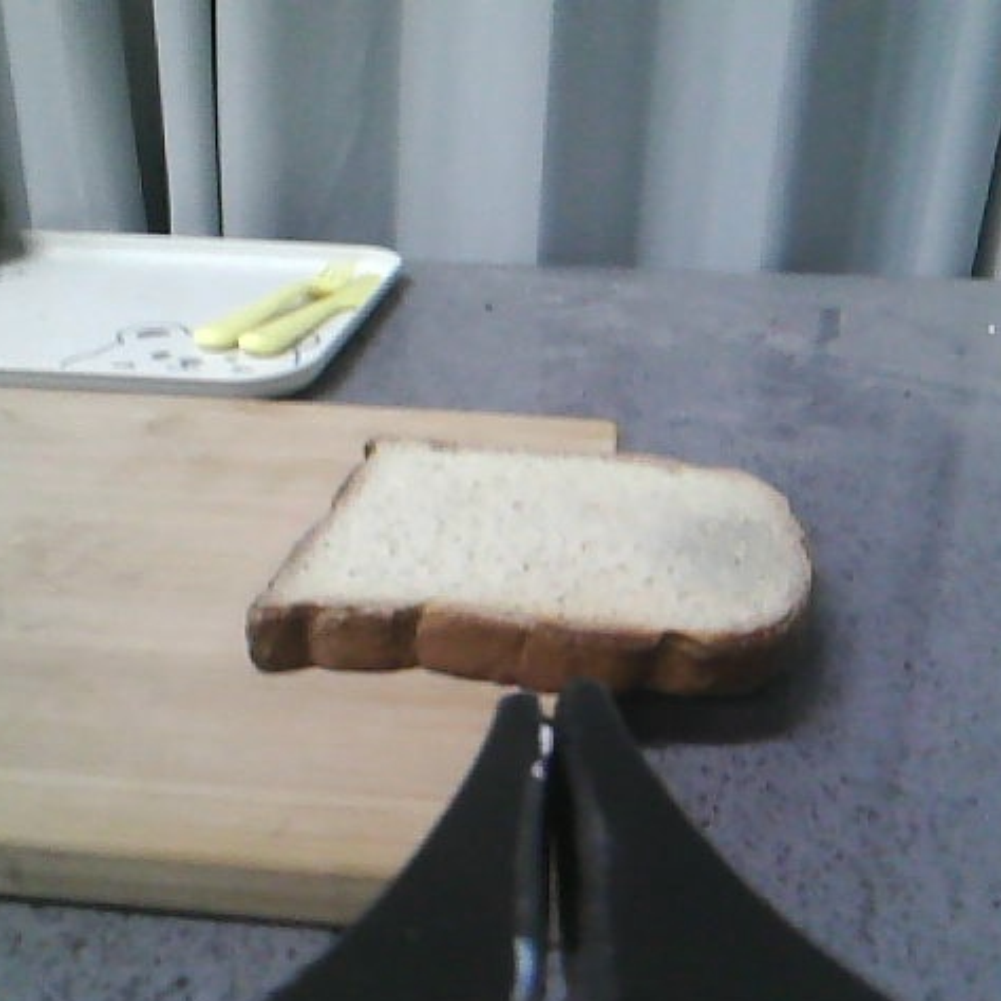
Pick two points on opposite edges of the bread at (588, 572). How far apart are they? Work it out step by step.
True size ≈ 13.8 cm
Opposite edges: (289, 554), (810, 586)
Size in the image = √((810 − 289)² + (586 − 554)²) = 522 px
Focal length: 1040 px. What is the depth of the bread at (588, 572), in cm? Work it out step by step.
Depth = focal length × true size ÷ size in the image = 1040 × 13.8 ÷ 522 = 27.5 cm
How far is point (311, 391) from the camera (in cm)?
48.7
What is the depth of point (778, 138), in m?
0.707
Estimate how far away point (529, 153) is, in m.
0.719
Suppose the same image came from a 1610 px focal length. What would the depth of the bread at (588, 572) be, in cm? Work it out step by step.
Depth = focal length × true size ÷ size in the image = 1610 × 13.8 ÷ 522 = 42.6 cm
